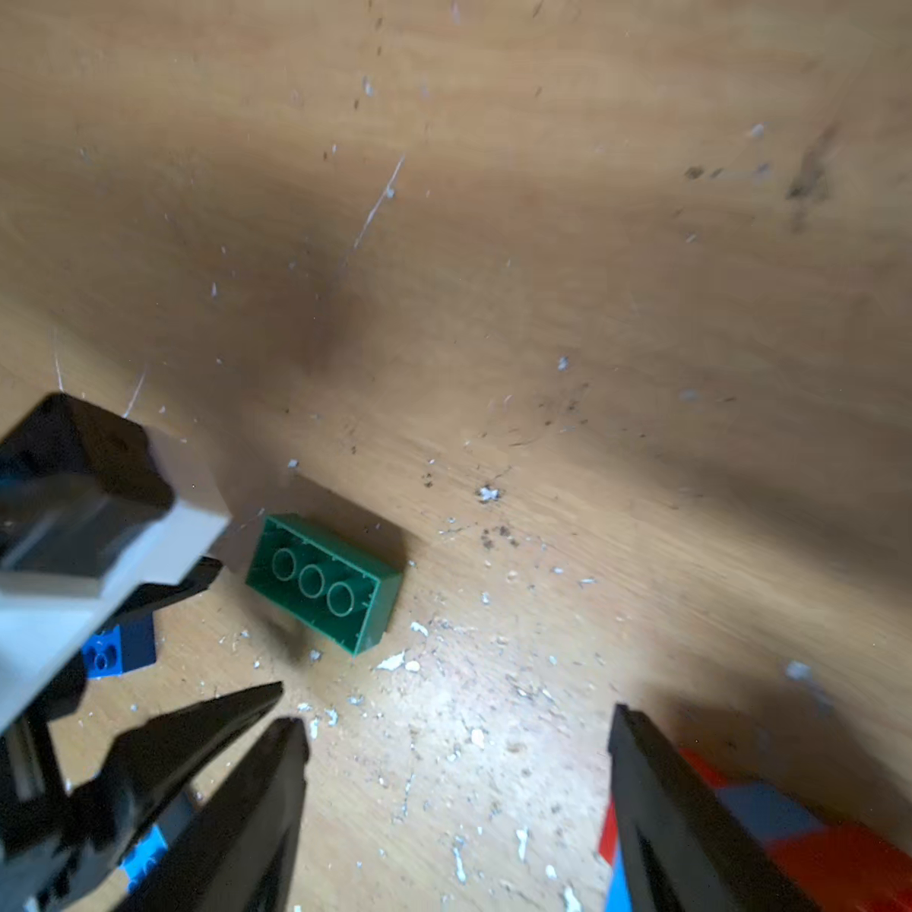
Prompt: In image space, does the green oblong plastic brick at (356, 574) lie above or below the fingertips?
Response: Above

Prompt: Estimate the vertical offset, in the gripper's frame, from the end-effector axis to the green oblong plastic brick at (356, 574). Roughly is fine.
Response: Down 5 cm

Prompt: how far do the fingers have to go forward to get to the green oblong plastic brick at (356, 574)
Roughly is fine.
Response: About 11 cm

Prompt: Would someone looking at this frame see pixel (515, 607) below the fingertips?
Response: No

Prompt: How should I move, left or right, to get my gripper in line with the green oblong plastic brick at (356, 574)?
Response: Left

